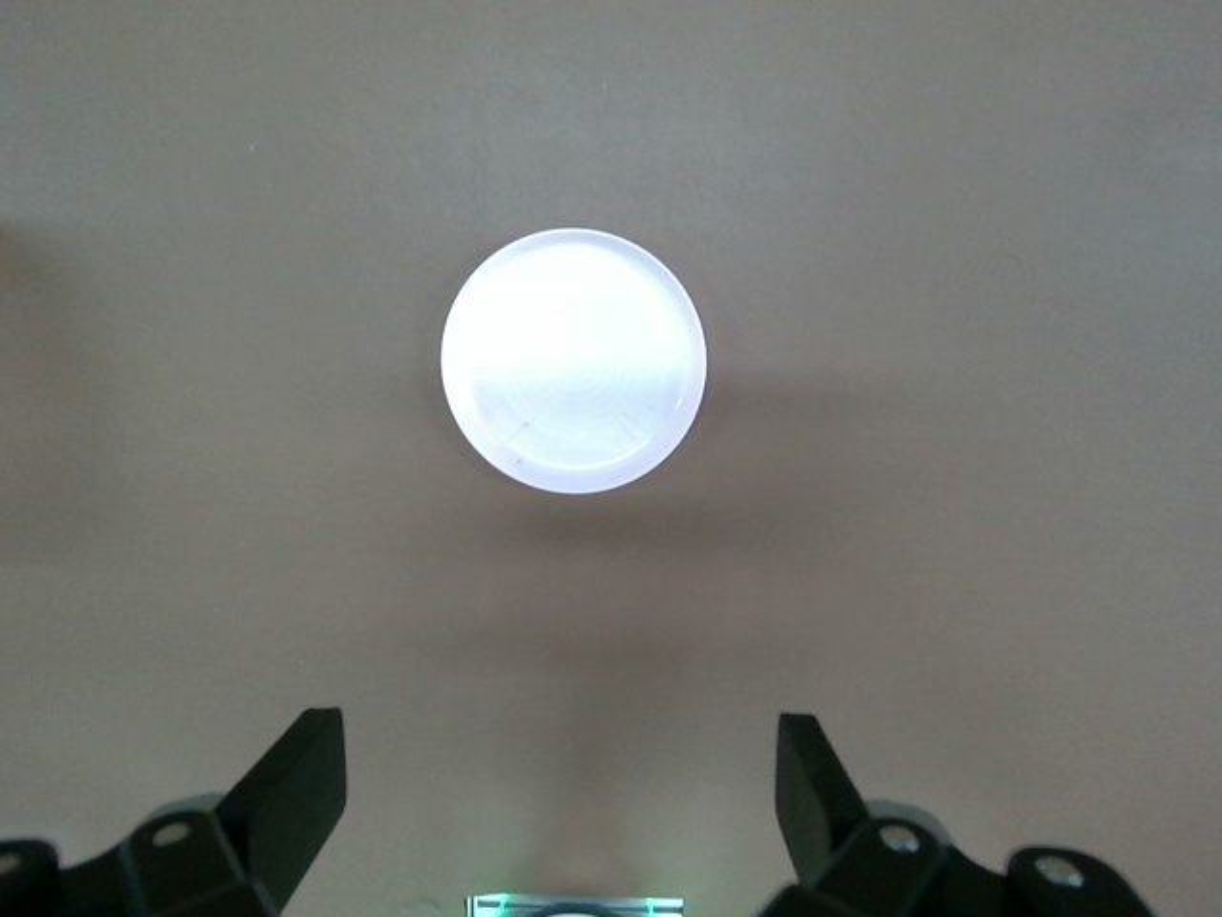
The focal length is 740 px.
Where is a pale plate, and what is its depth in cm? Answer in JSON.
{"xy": [575, 362], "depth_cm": 52.8}
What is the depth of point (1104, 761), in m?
0.61
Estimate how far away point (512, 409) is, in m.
0.54
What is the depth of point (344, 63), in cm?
48.4
